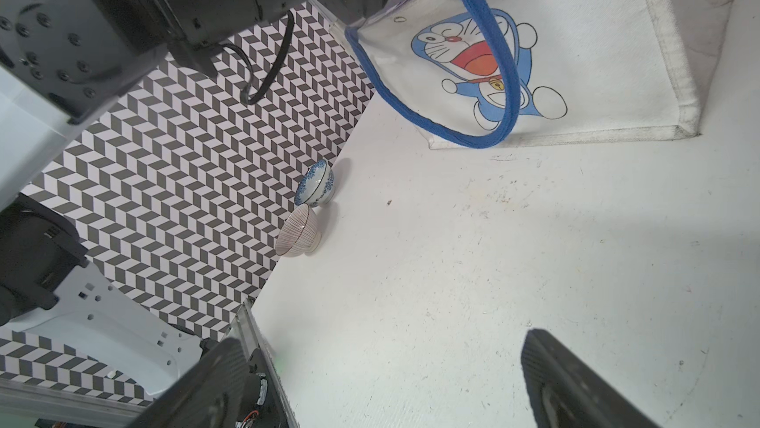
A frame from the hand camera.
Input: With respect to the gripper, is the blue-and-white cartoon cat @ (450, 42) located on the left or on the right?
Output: right
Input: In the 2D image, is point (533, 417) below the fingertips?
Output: yes
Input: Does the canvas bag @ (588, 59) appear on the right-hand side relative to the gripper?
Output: yes
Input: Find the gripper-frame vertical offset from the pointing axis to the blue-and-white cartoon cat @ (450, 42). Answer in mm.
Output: 73 up
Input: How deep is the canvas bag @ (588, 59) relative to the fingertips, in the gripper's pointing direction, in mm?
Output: 200
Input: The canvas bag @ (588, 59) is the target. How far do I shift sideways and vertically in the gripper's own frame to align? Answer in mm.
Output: 178 right / 65 up
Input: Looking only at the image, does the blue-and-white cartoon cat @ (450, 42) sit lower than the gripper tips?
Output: no
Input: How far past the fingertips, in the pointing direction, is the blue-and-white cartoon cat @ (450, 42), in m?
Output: 0.254
